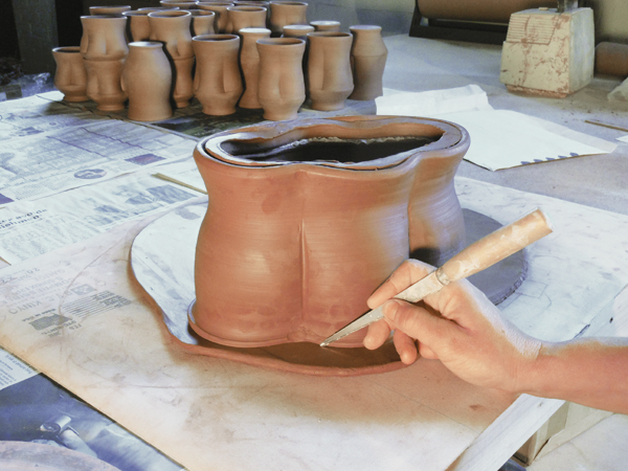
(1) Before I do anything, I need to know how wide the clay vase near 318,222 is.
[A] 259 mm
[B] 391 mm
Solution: [A]
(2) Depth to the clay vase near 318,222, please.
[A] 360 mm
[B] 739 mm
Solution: [B]
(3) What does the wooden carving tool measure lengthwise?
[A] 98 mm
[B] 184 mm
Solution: [B]
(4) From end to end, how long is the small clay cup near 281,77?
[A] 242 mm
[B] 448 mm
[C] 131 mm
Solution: [C]
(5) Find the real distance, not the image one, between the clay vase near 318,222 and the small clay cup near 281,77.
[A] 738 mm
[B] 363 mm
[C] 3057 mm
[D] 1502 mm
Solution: [A]
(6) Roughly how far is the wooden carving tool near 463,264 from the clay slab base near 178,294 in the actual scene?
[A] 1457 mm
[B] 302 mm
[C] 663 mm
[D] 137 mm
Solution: [B]
